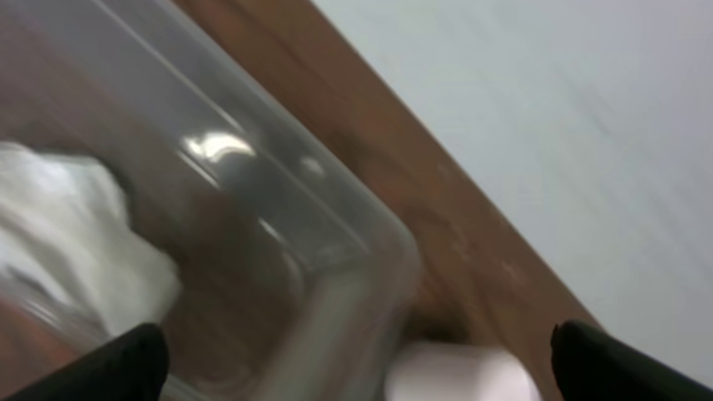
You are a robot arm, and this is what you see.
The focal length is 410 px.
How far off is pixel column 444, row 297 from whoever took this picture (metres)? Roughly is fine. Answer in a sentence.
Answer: In camera coordinates, pixel column 444, row 297 has a depth of 0.38 m.
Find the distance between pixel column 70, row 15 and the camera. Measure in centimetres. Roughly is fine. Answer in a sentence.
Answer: Along the camera's viewing axis, pixel column 70, row 15 is 22 cm out.
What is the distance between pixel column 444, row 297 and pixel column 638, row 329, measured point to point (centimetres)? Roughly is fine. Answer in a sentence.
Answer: The distance from pixel column 444, row 297 to pixel column 638, row 329 is 30 cm.
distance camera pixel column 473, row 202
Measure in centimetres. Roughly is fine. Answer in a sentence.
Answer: The distance from the camera to pixel column 473, row 202 is 45 cm.
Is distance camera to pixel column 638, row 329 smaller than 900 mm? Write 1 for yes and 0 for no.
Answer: 1
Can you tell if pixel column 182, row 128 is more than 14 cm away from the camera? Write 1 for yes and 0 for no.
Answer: 1
